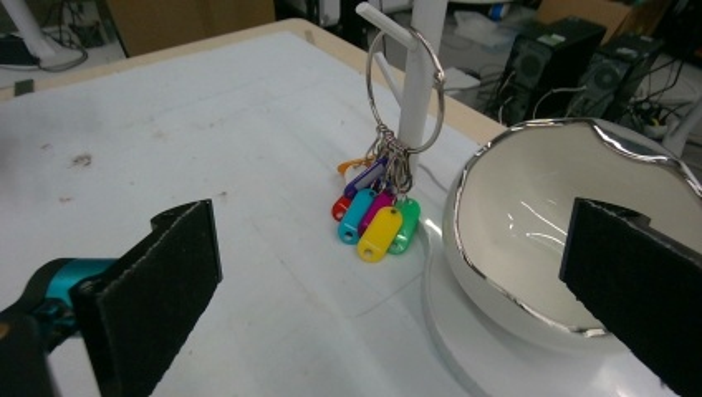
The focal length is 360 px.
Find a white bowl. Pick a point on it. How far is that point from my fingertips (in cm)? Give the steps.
Where the fingertips would meet: at (379, 219), depth: about 11.2 cm
White bowl: at (557, 161), depth: about 22.7 cm
Forward = object depth - fingertip depth = 22.7 - 11.2 = 11.5 cm
Right of the fingertips: about 12.2 cm
Down from the fingertips: about -3.0 cm
Total distance = sqrt(forward^2 + right^2 + down^2) = sqrt(11.5^2 + 12.2^2 + (-3.0)^2) = 17.0 cm
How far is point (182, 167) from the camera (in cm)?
34.4
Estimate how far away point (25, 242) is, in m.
0.278
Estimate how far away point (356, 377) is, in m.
0.214
